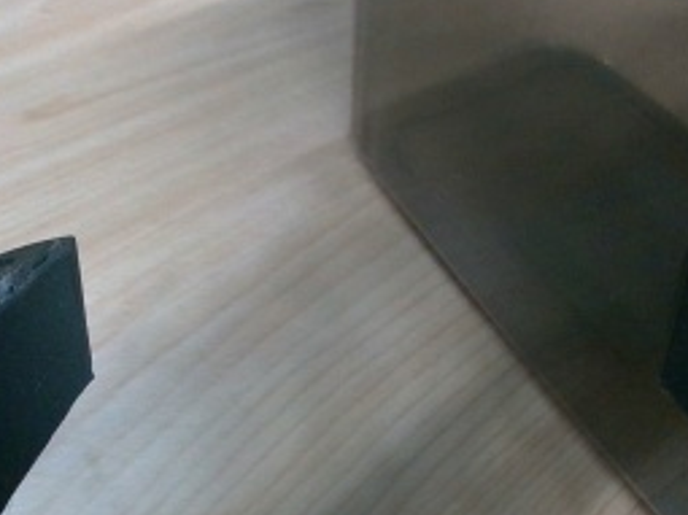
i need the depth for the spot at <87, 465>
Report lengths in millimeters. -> Estimated at 142 millimetres.
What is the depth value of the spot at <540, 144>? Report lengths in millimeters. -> Depth: 127 millimetres.
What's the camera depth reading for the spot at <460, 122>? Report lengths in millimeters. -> Depth: 148 millimetres.
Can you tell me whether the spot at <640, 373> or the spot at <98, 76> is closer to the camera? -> The spot at <640, 373> is in front.
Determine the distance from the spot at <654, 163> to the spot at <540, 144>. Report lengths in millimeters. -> Roughly 27 millimetres.
